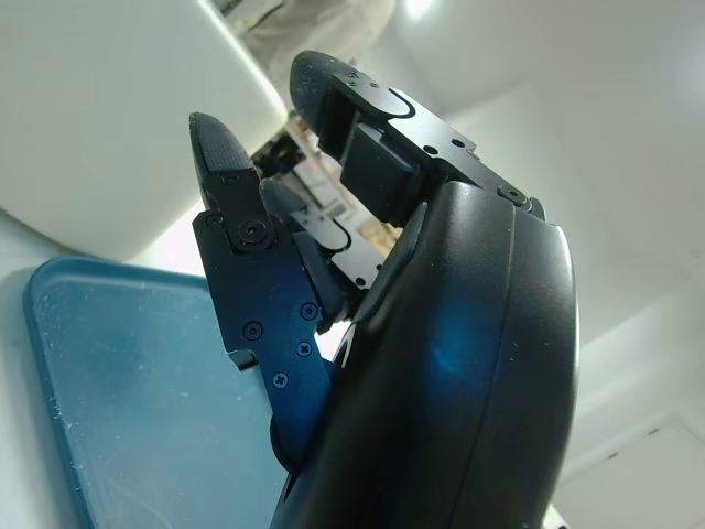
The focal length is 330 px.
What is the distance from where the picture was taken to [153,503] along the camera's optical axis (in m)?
0.16

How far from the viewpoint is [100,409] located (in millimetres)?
166

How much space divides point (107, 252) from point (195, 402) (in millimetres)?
120

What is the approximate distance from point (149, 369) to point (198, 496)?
0.252ft

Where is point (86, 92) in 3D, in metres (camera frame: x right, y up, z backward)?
(-0.136, 0.090, -0.175)

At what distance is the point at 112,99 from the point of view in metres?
0.18

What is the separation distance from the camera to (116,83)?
178mm

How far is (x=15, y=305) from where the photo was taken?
163 millimetres

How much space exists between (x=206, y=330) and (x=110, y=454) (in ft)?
0.37

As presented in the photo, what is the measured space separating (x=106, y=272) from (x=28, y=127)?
0.299 feet

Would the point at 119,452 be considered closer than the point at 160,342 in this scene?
Yes

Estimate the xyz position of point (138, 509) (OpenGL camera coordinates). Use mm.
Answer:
(-95, -118, -152)

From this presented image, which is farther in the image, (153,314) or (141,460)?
(153,314)

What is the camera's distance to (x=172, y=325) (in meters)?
0.24

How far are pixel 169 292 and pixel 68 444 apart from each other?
0.12 m

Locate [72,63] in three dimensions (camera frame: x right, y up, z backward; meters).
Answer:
(-0.138, 0.100, -0.166)

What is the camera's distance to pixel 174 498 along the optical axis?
6.63 inches

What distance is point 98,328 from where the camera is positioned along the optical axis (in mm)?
190

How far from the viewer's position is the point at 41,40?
15.6 centimetres

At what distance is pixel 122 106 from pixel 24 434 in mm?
169
